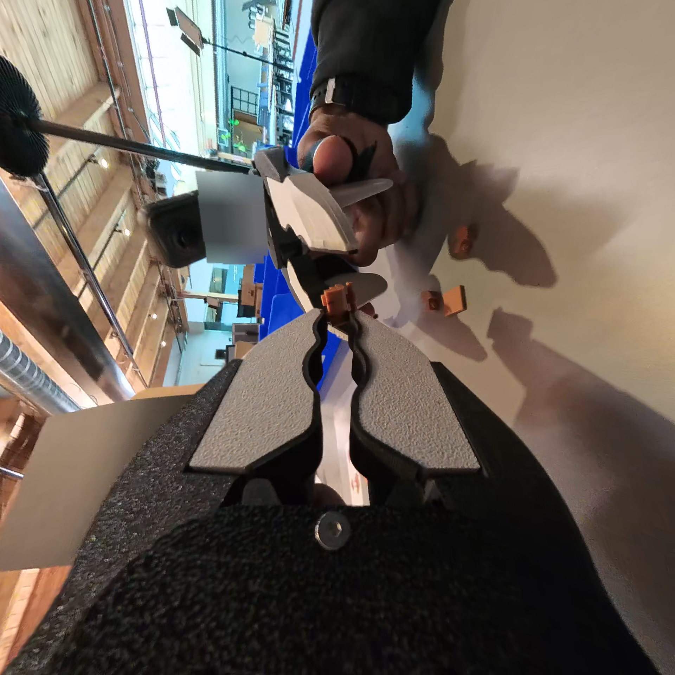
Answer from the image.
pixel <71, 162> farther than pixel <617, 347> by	3625 mm
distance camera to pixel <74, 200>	3913 mm
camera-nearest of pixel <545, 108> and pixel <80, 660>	pixel <80, 660>
